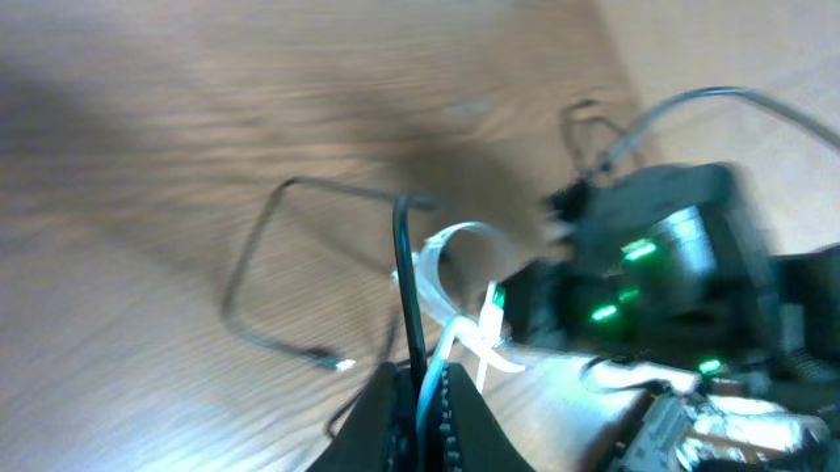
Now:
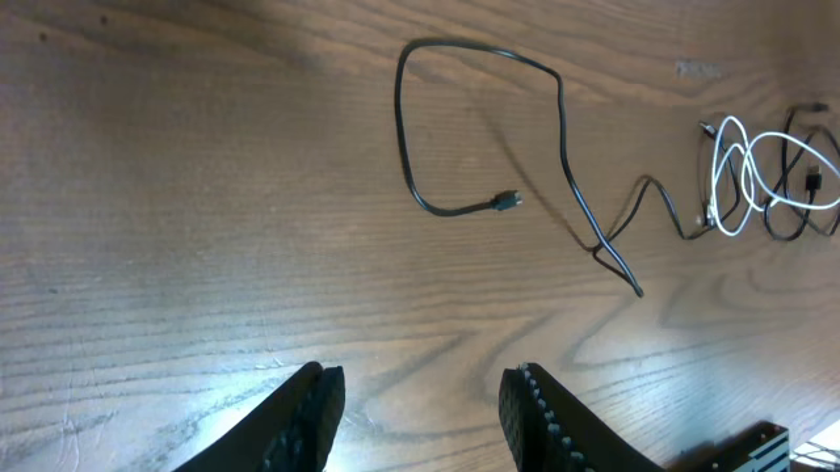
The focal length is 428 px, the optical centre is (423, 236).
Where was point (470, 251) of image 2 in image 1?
[287, 357]
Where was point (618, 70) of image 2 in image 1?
[390, 133]
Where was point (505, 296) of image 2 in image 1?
[344, 384]
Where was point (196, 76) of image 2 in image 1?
out of view
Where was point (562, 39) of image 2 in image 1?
[321, 127]
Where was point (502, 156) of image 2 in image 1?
[292, 254]
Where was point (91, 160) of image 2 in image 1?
out of view
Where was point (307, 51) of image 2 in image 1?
[21, 234]
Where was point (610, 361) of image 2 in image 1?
hidden
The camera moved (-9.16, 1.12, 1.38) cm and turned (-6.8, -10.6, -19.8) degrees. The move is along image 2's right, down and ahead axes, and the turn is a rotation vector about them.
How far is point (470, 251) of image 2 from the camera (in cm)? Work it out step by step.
In image 1: (287, 357)
Lens distortion: small
Without the rotation = (287, 357) rotated by (6.8, 10.6, 19.8) degrees = (349, 264)
Shift in x = 349 - 470 = -121 px
Pixels from centre = 349 - 423 = -74 px
Depth = (focal length · move right - pixels from centre · move ahead) / shift = (428 · (-9.16) - (-74) · 1.38) / (-121) = (-3920.48 - (-102.12)) / (-121) = -3818.36 / (-121) = 31.6 cm
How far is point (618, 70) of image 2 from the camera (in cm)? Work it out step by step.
In image 1: (390, 133)
Lens distortion: small
Without the rotation = (390, 133) rotated by (6.8, 10.6, 19.8) degrees = (516, 85)
Shift in x = 516 - 618 = -102 px
Pixels from centre = 516 - 423 = 93 px
Depth = (focal length · move right - pixels from centre · move ahead) / shift = (428 · (-9.16) - 93 · 1.38) / (-102) = (-3920.48 - 128.34) / (-102) = -4048.82 / (-102) = 39.7 cm
